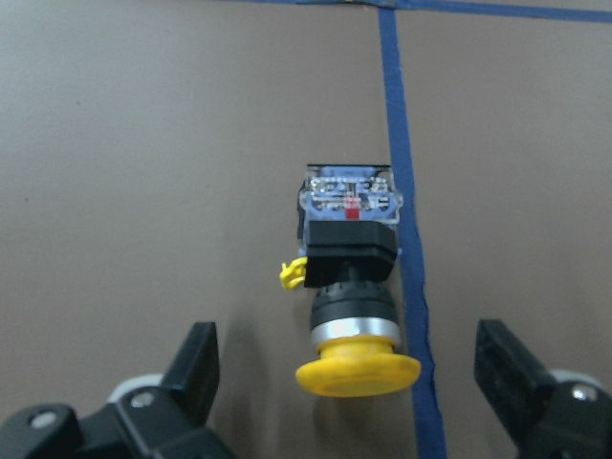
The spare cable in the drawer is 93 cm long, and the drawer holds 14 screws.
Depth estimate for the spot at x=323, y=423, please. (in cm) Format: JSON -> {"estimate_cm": 15.2}
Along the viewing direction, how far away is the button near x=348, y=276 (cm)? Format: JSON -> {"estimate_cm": 14.6}
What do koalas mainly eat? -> Koalas mainly eat eucalyptus leaves.
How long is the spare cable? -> The spare cable is 93 cm long.
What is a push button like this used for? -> It is pressed to switch an electrical circuit or control a machine.
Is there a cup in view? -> No, there is no cup in view.
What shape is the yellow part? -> Round, like a mushroom cap
